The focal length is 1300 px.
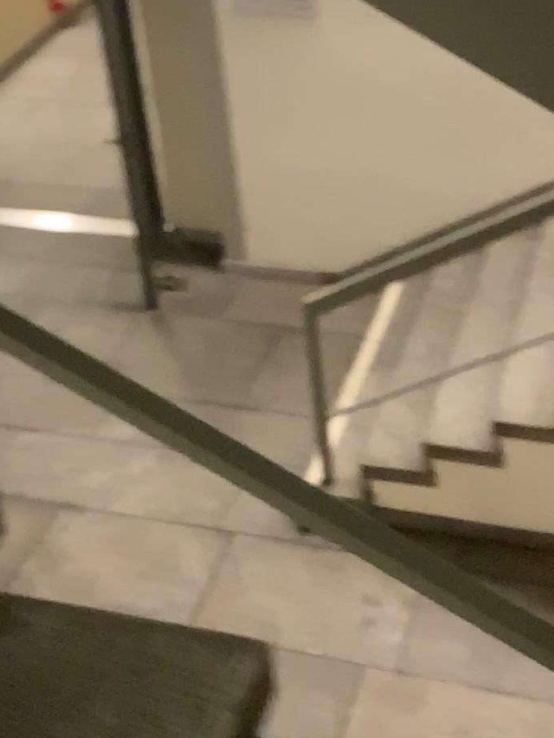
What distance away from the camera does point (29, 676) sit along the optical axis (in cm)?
137

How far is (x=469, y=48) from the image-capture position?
0.85 meters

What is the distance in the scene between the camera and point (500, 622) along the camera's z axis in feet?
3.80

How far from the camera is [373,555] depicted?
1.20m
